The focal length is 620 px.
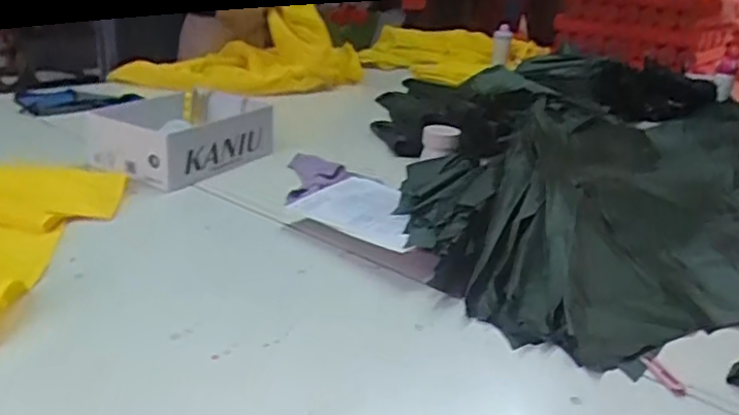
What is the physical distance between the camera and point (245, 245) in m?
1.02

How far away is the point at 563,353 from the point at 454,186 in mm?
332

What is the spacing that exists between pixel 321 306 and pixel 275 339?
9.6 cm

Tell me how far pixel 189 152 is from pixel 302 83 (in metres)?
0.99

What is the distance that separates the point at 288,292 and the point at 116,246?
32.3 cm

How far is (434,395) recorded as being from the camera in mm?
796

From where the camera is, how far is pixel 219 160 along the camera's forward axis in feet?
4.28

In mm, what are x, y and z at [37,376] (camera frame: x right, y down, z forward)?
(-373, 190, 693)

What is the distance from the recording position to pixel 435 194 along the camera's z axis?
100.4cm

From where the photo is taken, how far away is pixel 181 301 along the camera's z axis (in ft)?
2.67

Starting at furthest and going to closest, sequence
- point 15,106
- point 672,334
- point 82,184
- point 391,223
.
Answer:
1. point 15,106
2. point 82,184
3. point 391,223
4. point 672,334

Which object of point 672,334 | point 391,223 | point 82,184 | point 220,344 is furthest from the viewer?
point 82,184

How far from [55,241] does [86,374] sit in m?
0.35

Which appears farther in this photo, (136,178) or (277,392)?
(136,178)

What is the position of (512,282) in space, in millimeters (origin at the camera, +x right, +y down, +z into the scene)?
(205, 107, 883)

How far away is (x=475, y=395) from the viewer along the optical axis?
0.79 metres

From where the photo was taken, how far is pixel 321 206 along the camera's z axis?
1.08 metres

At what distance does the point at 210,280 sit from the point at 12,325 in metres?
0.25

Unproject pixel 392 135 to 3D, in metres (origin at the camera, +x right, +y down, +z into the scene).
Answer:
(0.061, -0.188, 1.613)

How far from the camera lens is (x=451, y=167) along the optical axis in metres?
1.09

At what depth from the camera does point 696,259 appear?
3.529 ft

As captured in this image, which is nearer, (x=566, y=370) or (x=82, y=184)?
(x=566, y=370)

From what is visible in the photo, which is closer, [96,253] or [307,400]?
[307,400]
